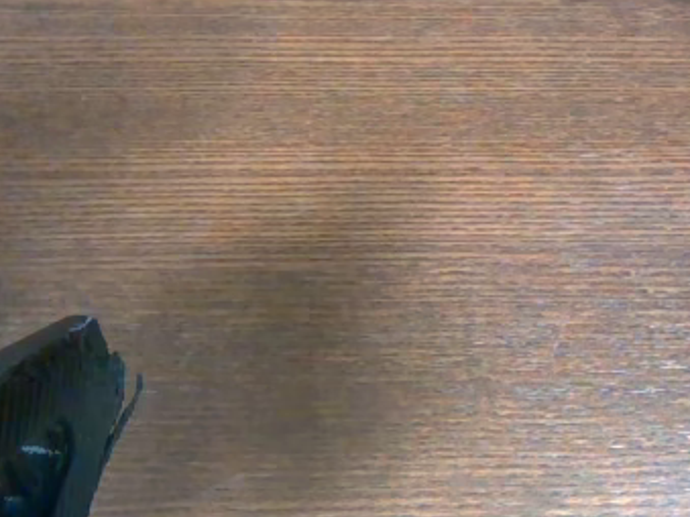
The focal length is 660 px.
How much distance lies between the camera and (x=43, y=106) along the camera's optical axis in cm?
23.4

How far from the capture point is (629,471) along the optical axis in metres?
0.18

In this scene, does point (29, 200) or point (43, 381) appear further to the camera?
point (29, 200)

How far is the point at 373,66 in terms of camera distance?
23.2cm

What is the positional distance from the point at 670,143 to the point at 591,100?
3.1 cm

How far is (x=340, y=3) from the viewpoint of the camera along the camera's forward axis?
0.24m

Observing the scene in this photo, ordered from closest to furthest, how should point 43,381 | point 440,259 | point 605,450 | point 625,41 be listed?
point 43,381
point 605,450
point 440,259
point 625,41

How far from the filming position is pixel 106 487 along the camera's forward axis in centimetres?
18.9

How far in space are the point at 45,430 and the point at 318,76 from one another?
16.7 cm

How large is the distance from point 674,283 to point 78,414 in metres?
0.17

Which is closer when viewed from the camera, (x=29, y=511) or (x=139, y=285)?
(x=29, y=511)

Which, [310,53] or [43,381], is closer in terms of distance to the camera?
[43,381]

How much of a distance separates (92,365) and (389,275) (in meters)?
0.12

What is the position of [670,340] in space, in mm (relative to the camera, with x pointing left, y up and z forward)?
(-99, -25, 191)

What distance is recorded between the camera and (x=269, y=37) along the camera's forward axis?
9.41 inches

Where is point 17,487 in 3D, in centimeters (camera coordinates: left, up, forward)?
(4.1, -2.9, 9.0)

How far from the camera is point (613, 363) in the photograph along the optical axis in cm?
19.0

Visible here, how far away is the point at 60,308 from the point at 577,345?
6.08 inches

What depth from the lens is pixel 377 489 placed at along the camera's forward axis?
0.18 meters

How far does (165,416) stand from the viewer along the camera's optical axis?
195 millimetres

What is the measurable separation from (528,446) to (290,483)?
0.07 m

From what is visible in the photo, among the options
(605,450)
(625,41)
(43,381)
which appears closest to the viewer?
(43,381)

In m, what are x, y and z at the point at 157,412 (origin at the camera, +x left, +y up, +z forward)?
(0.051, -0.043, 0.196)
